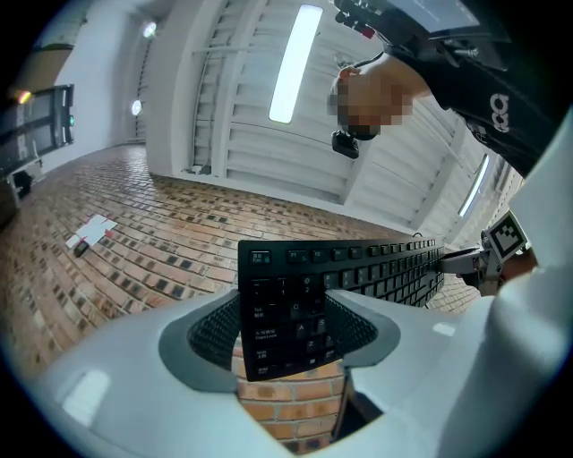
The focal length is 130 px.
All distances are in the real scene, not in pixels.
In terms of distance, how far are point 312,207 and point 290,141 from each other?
2.557 ft

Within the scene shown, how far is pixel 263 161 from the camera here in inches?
58.26

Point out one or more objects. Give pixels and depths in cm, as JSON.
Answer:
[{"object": "keyboard", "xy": [295, 304], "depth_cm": 9.1}]

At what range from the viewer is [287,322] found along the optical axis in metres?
0.087

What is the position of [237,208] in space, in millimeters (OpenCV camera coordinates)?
(-341, -120, 926)

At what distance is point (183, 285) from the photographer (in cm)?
40.8

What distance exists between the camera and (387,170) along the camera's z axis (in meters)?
1.466

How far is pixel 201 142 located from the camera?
131.9 cm

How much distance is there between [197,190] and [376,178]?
204.3 centimetres

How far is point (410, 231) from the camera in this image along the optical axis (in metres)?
1.585

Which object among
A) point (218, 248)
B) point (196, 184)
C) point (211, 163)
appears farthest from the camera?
point (211, 163)

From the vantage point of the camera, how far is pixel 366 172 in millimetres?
1346

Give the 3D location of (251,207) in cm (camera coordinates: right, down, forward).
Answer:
(-25.7, -13.2, 98.0)

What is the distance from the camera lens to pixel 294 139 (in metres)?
1.341

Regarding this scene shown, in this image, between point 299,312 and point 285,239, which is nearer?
point 299,312

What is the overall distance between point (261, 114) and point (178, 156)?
1008mm

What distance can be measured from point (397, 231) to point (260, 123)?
2031mm

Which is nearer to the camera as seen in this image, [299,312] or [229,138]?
[299,312]
